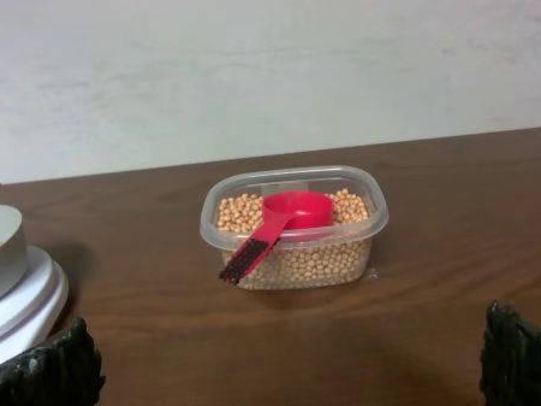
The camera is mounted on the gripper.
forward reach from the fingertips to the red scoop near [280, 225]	0.201m
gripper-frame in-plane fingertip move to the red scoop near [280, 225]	0.001m left, then 0.063m down
